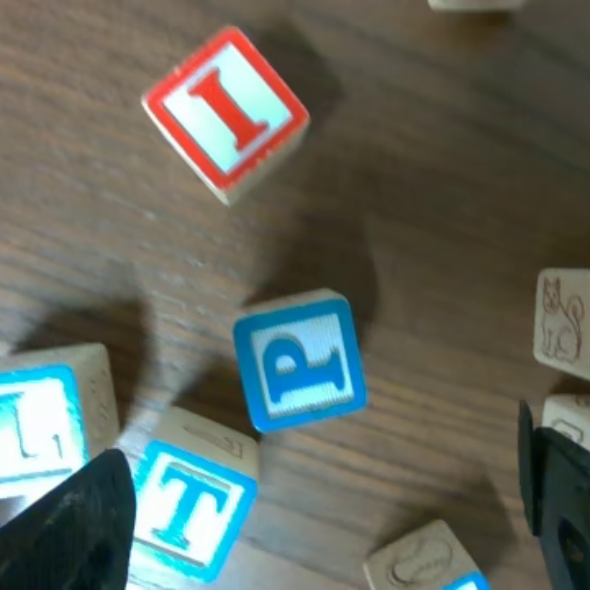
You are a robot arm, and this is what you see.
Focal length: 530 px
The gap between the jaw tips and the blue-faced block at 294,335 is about 4.5 centimeters.
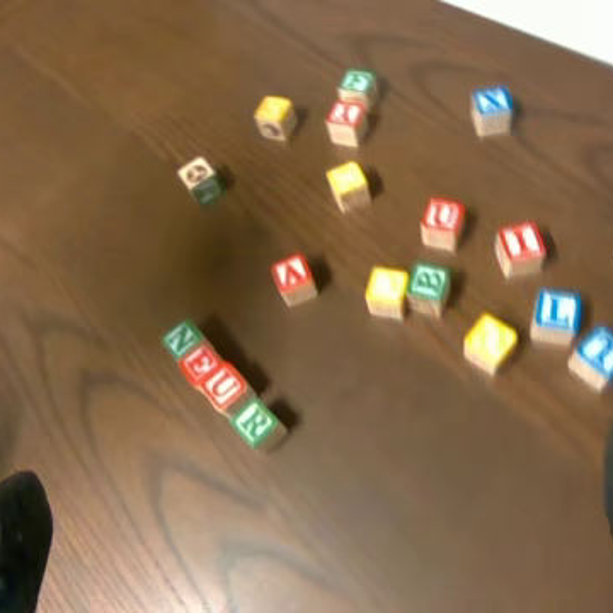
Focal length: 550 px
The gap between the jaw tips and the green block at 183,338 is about 39.5 centimeters.
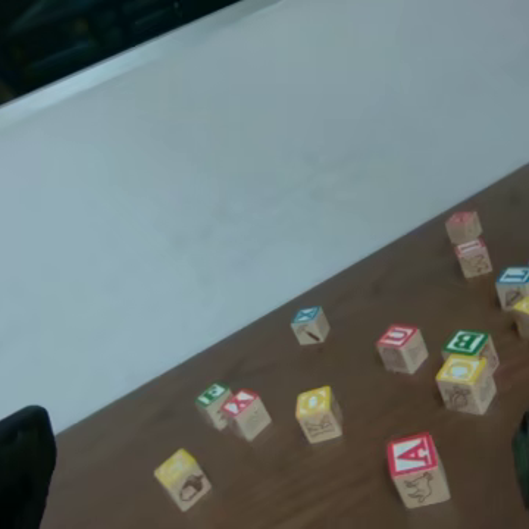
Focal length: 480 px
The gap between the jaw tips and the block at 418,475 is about 23.5 centimeters.
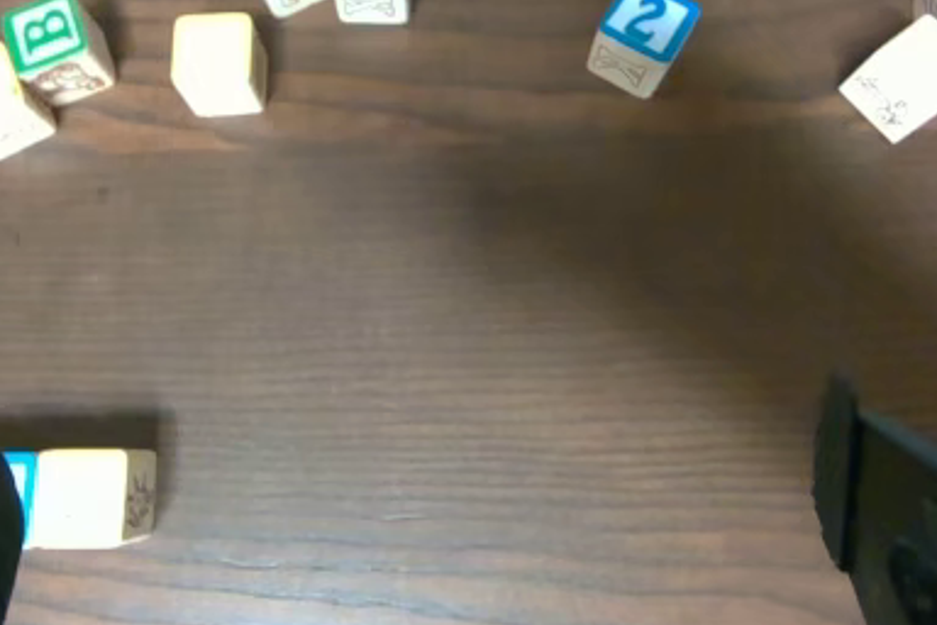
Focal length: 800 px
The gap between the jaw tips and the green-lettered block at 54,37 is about 27.2 centimeters.
